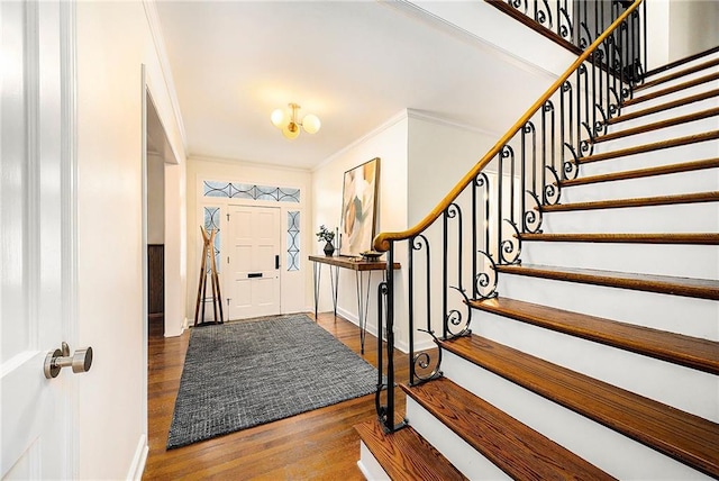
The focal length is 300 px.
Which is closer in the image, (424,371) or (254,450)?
(254,450)

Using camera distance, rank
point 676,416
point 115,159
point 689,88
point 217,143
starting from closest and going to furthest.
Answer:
point 676,416 → point 115,159 → point 689,88 → point 217,143

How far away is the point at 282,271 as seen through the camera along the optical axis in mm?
5152

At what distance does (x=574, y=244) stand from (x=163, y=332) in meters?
4.58

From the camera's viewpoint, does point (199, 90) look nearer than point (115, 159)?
No

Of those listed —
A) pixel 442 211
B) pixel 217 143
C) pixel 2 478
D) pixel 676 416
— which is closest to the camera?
pixel 2 478

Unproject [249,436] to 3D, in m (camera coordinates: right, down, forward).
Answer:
(-0.69, 1.24, 1.88)

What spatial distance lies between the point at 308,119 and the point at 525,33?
6.43 feet

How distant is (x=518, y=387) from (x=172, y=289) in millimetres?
3866

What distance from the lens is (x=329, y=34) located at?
202 centimetres

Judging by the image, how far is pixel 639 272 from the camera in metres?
1.55

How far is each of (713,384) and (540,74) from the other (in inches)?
100

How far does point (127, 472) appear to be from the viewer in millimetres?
1411

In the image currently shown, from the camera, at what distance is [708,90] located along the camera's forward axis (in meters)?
2.18

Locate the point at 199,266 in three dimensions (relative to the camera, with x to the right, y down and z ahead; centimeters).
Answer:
(-248, 41, 459)

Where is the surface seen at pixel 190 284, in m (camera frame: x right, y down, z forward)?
(-2.58, 0.68, 4.52)

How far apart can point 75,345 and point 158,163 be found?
449 cm

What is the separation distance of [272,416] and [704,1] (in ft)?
19.4

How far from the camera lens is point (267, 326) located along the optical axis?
13.8 ft

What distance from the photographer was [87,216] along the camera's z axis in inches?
38.5

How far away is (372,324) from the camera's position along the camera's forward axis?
12.6 ft

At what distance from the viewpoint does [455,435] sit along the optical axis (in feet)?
4.38

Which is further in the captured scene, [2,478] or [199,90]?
[199,90]
